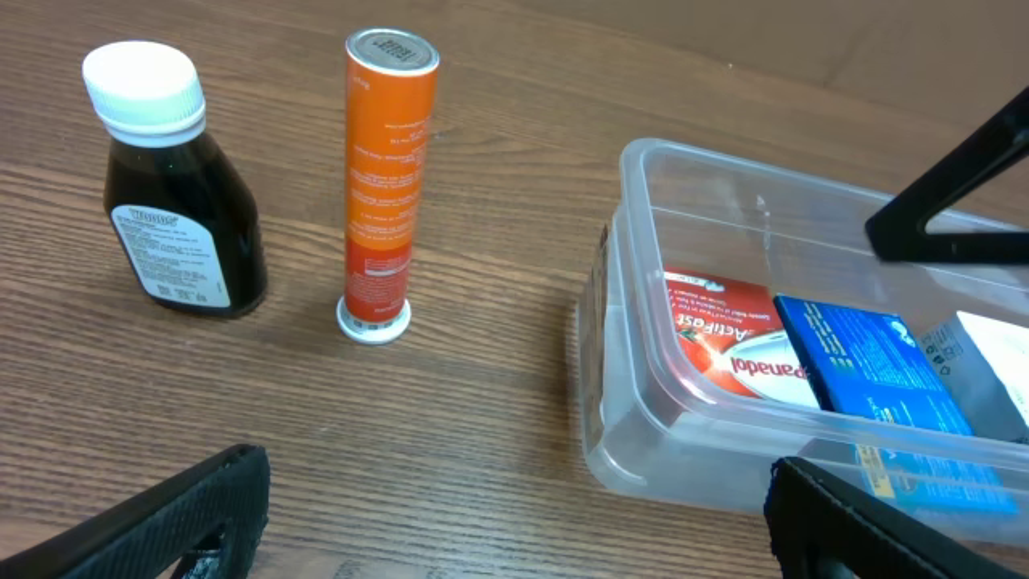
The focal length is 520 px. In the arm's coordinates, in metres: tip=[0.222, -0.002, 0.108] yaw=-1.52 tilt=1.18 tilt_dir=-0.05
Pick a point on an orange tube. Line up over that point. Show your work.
Orange tube: pixel (391, 58)
Where the gripper would land: below the picture
Gap right in the picture ~ -0.041 m
Gap up in the picture ~ 0.112 m
Picture right, in the arm's axes = (cos(yaw), sin(yaw)) = (cos(-1.52), sin(-1.52)) = (0.051, -0.999)
Picture up, in the arm's axes = (-sin(yaw), cos(yaw)) = (0.999, 0.051)
Move = gap right * picture right + gap up * picture up = -0.041 * (0.051, -0.999) + 0.112 * (0.999, 0.051) = (0.110, 0.047) m
New position = tip + move = (0.222, -0.002) + (0.110, 0.047) = (0.332, 0.045) m
Length of the move = sqrt(0.110**2 + 0.047**2) = 0.120 m
Already lined up (within 0.02 m)? 0.120 >= 0.02, so no
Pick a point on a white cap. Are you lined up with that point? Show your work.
White cap: pixel (140, 78)
Where the gripper would land: below the picture
Gap right in the picture ~ -0.114 m
Gap up in the picture ~ 0.114 m
Picture right, in the arm's axes = (cos(yaw), sin(yaw)) = (cos(-1.52), sin(-1.52)) = (0.051, -0.999)
Picture up, in the arm's axes = (-sin(yaw), cos(yaw)) = (0.999, 0.051)
Move = gap right * picture right + gap up * picture up = -0.114 * (0.051, -0.999) + 0.114 * (0.999, 0.051) = (0.108, 0.120) m
New position = tip + move = (0.222, -0.002) + (0.108, 0.120) = (0.330, 0.118) m
Length of the move = sqrt(0.108**2 + 0.120**2) = 0.161 m
Lined up (within 0.02 m)? 0.161 >= 0.02, so no
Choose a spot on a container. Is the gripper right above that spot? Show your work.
Container: pixel (724, 216)
Where the gripper would land: below the picture
Gap right in the picture ~ 0.114 m
Gap up in the picture ~ 0.154 m
Picture right, in the arm's axes = (cos(yaw), sin(yaw)) = (cos(-1.52), sin(-1.52)) = (0.051, -0.999)
Picture up, in the arm's axes = (-sin(yaw), cos(yaw)) = (0.999, 0.051)
Move = gap right * picture right + gap up * picture up = 0.114 * (0.051, -0.999) + 0.154 * (0.999, 0.051) = (0.160, -0.106) m
New position = tip + move = (0.222, -0.002) + (0.160, -0.106) = (0.382, -0.108) m
Length of the move = sqrt(0.160**2 + (-0.106)**2) = 0.192 m
Lined up (within 0.02 m)? 0.192 >= 0.02, so no
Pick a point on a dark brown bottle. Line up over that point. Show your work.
Dark brown bottle: pixel (180, 208)
Where the gripper would land: below the picture
Gap right in the picture ~ -0.109 m
Gap up in the picture ~ 0.105 m
Picture right, in the arm's axes = (cos(yaw), sin(yaw)) = (cos(-1.52), sin(-1.52)) = (0.051, -0.999)
Picture up, in the arm's axes = (-sin(yaw), cos(yaw)) = (0.999, 0.051)
Move = gap right * picture right + gap up * picture up = -0.109 * (0.051, -0.999) + 0.105 * (0.999, 0.051) = (0.099, 0.114) m
New position = tip + move = (0.222, -0.002) + (0.099, 0.114) = (0.321, 0.112) m
Length of the move = sqrt(0.099**2 + 0.114**2) = 0.151 m
Already lined up (within 0.02 m)? 0.151 >= 0.02, so no
